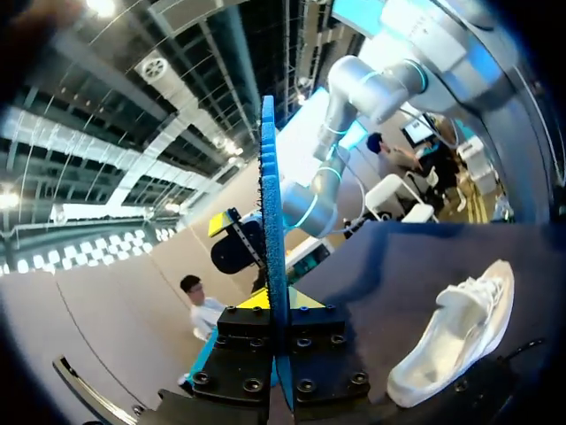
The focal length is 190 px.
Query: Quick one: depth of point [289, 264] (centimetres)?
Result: Approx. 181.9 cm.
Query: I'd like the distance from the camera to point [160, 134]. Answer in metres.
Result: Approx. 3.556 m.
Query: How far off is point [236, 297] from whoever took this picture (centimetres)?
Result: Approx. 257.3 cm.
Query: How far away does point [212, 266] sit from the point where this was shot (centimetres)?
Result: Approx. 260.9 cm.
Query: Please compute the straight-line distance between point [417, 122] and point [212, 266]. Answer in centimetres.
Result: Approx. 347.2 cm.
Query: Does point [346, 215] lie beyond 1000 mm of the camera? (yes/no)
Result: Yes.
